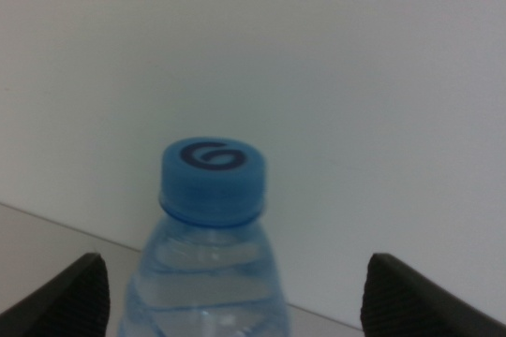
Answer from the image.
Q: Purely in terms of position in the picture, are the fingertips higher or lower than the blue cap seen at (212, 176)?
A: In the picture, the fingertips appear lower than the blue cap seen at (212, 176).
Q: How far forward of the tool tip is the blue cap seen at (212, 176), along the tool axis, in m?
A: 0.155m ahead.
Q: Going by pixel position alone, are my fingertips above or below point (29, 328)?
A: The fingertips appear above point (29, 328) in the image.
